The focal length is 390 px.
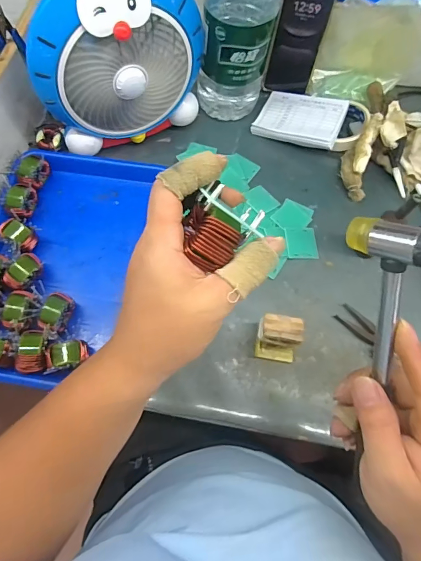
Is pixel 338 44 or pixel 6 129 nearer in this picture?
pixel 6 129

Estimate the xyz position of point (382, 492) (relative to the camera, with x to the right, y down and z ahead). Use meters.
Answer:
(0.116, 0.143, 0.291)

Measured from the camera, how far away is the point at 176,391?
1.595 ft

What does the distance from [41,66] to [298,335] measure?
455mm

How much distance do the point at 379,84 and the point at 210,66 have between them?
0.917ft

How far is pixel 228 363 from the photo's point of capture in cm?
50.6

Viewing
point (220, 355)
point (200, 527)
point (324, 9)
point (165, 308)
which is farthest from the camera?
point (324, 9)

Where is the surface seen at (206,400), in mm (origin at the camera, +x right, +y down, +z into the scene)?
(-6, 145, 489)

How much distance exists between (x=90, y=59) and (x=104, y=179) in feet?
0.633

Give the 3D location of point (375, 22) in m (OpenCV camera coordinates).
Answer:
(0.245, -0.384, 0.557)

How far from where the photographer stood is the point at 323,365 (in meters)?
0.508

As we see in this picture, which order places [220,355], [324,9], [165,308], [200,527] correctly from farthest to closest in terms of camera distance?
[324,9]
[220,355]
[200,527]
[165,308]

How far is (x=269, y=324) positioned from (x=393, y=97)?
41.7 cm

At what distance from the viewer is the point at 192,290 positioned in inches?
9.87

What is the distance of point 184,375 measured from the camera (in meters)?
0.492

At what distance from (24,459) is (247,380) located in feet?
0.922

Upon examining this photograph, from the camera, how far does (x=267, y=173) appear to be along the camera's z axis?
24.08 inches

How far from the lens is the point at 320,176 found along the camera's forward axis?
2.001 ft

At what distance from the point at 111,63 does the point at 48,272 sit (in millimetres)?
300

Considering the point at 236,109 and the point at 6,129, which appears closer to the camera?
the point at 6,129

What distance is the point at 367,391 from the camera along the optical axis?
0.298m

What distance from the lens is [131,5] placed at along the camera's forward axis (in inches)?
16.11
